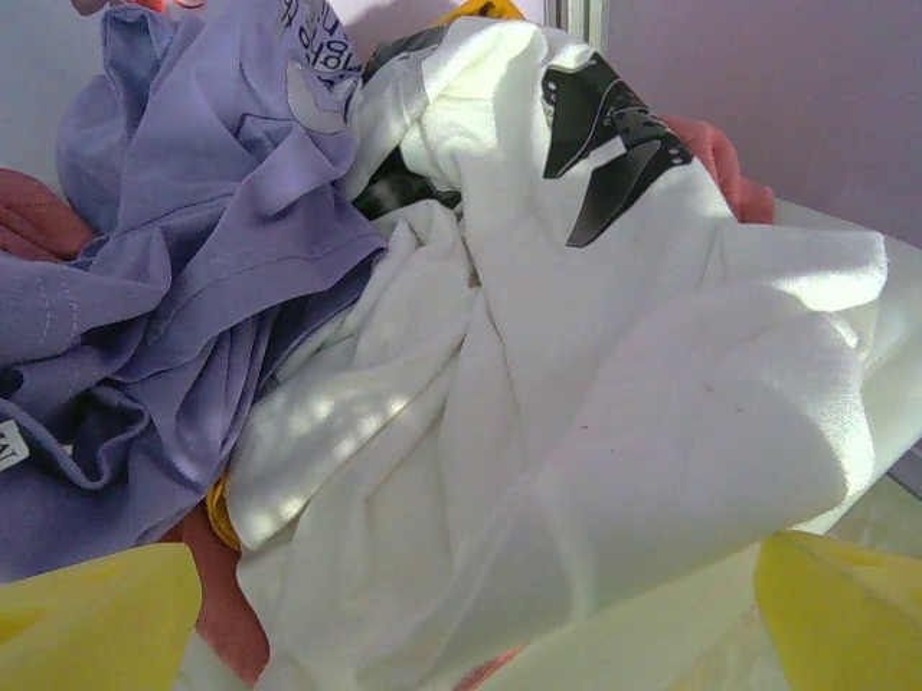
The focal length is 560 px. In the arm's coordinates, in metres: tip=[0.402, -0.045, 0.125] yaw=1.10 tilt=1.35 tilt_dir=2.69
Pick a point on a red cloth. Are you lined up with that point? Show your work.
Red cloth: at (751, 200)
Where the gripper would land if lowered straight down: (492, 647)
Gap right in the image: about 0.100 m
Gap up in the image: about 0.135 m
Image right, in the arm's axes = (cos(yaw), sin(yaw)) = (cos(1.10), sin(1.10)) = (0.454, 0.891)
Image up, in the arm's axes = (-sin(yaw), cos(yaw)) = (-0.891, 0.454)
Move = gap right * image right + gap up * image up = 0.100 * (0.454, 0.891) + 0.135 * (-0.891, 0.454) = (-0.075, 0.150) m
New position = tip + move = (0.402, -0.045) + (-0.075, 0.150) = (0.327, 0.105) m
Distance to move = sqrt((-0.075)^2 + 0.150^2) = 0.168 m
Lined up (within 0.02 m)? 0.168 >= 0.02, so no
